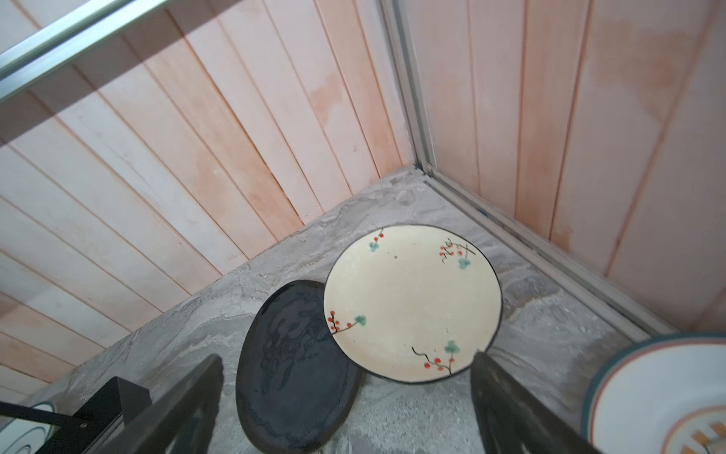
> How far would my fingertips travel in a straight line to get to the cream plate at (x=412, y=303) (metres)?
0.231 meters.
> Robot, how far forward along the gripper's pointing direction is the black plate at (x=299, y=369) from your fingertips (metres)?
0.138 meters.
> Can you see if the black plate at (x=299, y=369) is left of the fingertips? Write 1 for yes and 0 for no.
1
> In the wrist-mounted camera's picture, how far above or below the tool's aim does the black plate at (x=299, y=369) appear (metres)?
Down: 0.198 meters.
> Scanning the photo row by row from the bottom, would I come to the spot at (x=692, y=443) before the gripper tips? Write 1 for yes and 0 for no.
1.
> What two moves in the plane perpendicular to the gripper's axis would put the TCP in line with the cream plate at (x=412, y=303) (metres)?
Right: 0.084 meters, then down: 0.131 meters.
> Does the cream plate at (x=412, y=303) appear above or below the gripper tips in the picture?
Above.
